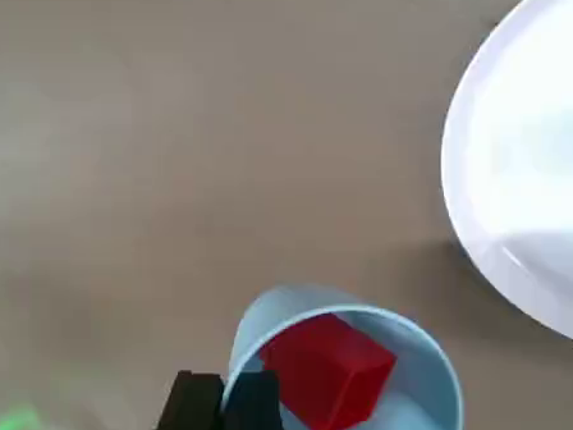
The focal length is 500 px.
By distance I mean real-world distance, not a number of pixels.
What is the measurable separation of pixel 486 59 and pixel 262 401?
0.618 ft

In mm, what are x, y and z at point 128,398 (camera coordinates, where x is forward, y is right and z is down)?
(585, -194, 226)

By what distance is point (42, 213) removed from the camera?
0.546 metres

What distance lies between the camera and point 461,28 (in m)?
0.251

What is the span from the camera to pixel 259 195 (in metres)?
0.358

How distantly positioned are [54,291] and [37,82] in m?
0.264

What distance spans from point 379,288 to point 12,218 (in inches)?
19.03

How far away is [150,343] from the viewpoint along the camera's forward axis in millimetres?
512

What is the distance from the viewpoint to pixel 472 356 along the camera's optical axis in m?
0.307

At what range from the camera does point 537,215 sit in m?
0.255

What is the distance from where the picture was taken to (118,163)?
0.437m

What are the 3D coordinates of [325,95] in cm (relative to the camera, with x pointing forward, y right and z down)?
(30.3, 2.3, -7.1)

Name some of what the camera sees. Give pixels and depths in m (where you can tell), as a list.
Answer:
- red block (330, 373)
- blue IKEA cup (408, 371): 0.172 m

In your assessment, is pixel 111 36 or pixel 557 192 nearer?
pixel 557 192

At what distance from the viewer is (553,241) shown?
0.835 feet

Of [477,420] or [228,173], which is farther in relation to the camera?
[228,173]

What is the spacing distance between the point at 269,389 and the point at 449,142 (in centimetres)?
16.9

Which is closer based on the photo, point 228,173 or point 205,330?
point 228,173
